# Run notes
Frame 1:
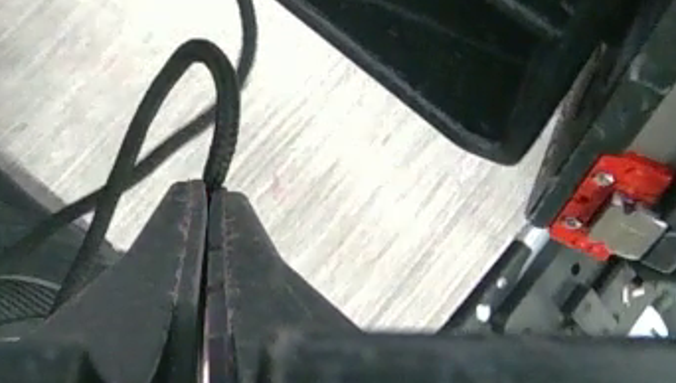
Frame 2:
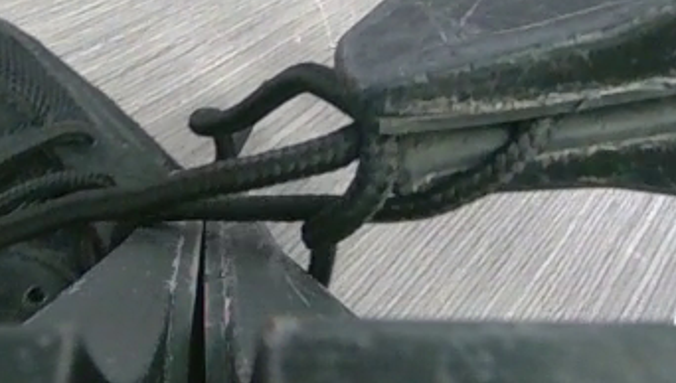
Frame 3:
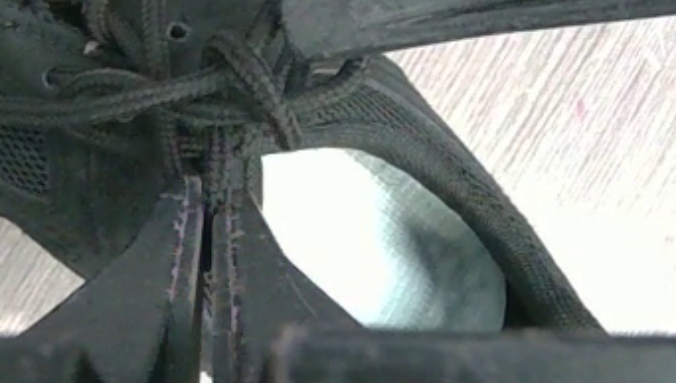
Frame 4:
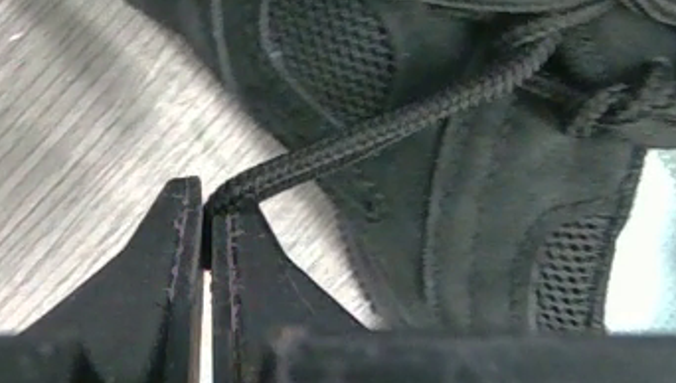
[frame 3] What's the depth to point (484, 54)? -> 29.3 cm.
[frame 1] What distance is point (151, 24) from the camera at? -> 30.7 cm.
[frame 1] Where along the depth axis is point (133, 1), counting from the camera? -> 30.2 cm.
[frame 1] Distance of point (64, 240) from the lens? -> 23.7 cm.
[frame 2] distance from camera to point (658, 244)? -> 36.7 cm.
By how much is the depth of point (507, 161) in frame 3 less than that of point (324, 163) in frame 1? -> 5.6 cm.
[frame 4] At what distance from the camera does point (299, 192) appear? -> 22.2 cm.
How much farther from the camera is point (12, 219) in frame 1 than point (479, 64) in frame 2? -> 13.3 cm.
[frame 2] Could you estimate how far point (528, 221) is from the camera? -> 34.2 cm.
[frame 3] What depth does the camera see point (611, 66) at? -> 31.6 cm.
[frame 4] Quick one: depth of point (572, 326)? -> 15.3 cm.
